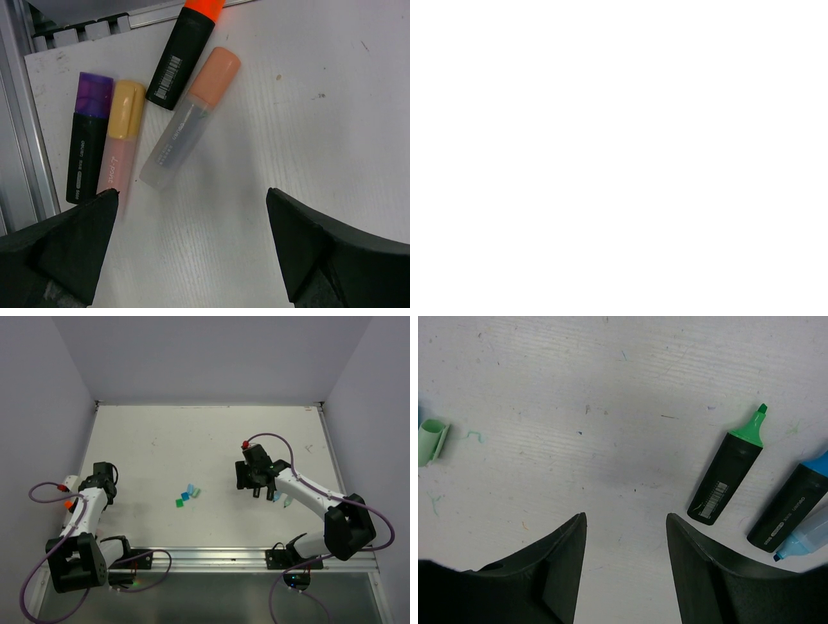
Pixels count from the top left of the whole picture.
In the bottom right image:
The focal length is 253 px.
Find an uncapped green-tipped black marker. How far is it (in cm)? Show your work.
Pixel: (725, 476)
Edges: (694, 519), (766, 407)
Size in the image = √((766 − 694)² + (519 − 407)²) = 133 px
True size ≈ 9.8 cm
Distance from the camera = focal length × true size / size in the image = 253 × 9.8 / 133 = 18.6 cm
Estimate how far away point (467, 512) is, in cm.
24.8
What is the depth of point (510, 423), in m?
0.21
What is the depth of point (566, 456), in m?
0.21
